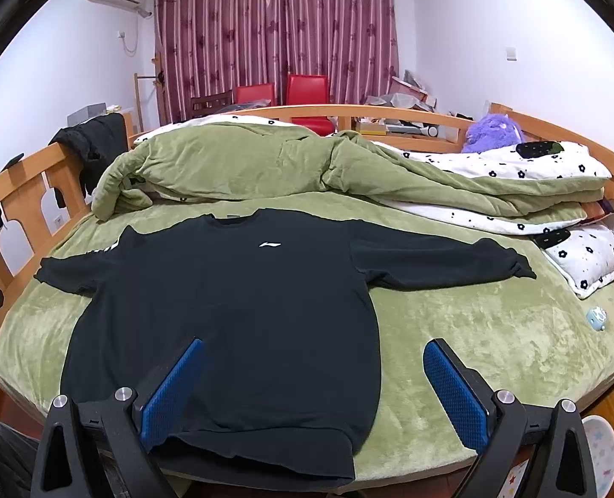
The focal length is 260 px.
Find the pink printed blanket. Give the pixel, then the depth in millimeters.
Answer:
The camera can't see the pink printed blanket from here.
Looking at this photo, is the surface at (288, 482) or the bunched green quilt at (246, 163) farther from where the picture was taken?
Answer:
The bunched green quilt at (246, 163)
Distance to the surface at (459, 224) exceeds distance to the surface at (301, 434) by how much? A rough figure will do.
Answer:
406 millimeters
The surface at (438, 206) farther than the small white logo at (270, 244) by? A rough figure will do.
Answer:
102 millimeters
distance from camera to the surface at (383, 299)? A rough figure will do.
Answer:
435 millimeters
